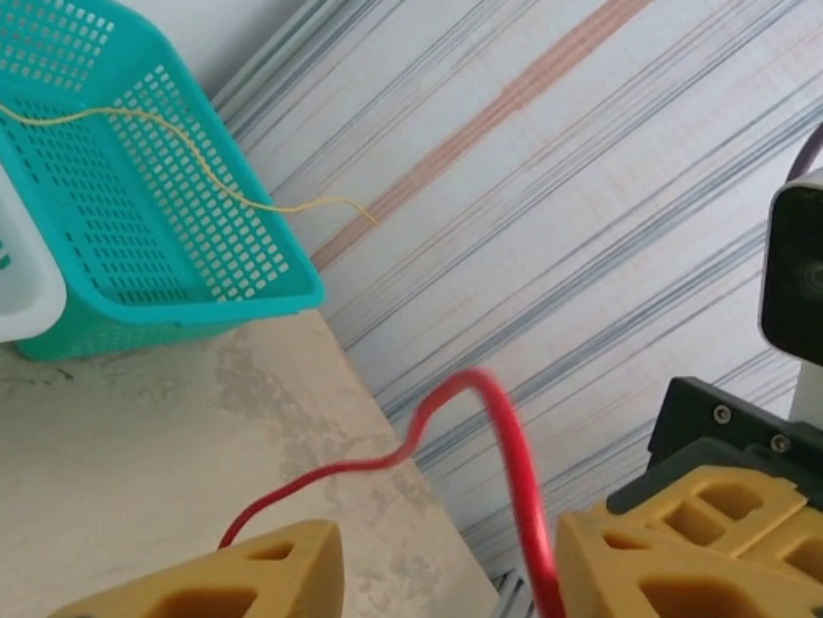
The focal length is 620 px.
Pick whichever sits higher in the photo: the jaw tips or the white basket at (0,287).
The white basket at (0,287).
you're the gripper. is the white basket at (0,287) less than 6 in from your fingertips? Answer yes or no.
No.
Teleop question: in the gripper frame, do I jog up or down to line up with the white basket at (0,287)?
Down.
